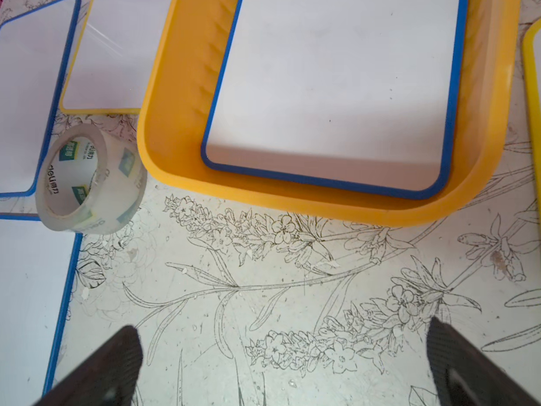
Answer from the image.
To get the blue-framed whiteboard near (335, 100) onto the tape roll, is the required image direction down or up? down
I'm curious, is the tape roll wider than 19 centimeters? No.
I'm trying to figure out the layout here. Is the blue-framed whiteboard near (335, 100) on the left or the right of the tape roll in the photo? right
